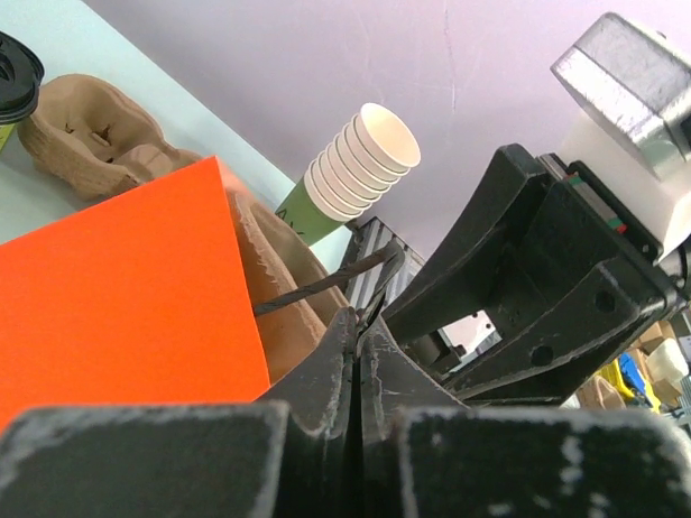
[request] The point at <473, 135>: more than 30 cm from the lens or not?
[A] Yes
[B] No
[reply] [A]
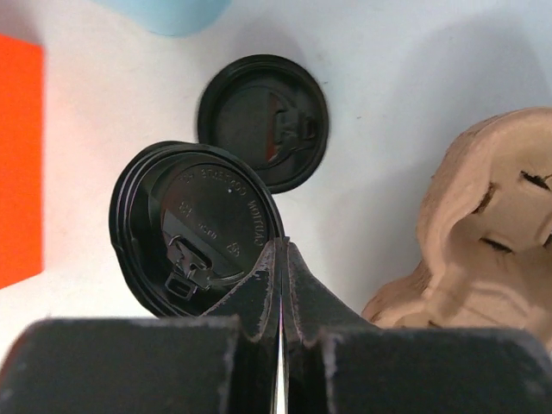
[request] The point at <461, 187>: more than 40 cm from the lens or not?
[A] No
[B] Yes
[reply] [A]
